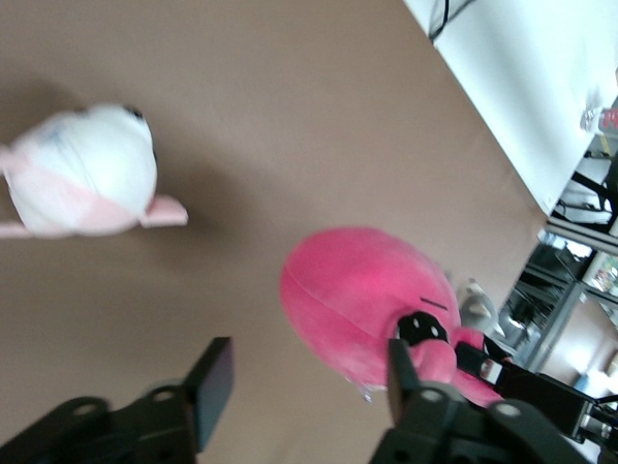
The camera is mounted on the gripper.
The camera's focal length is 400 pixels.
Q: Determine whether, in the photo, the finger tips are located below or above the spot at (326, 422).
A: above
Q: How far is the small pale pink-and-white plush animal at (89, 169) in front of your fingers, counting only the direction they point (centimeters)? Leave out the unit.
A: 14.5
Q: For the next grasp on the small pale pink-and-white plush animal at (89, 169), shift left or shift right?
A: left
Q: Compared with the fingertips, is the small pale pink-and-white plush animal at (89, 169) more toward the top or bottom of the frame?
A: top
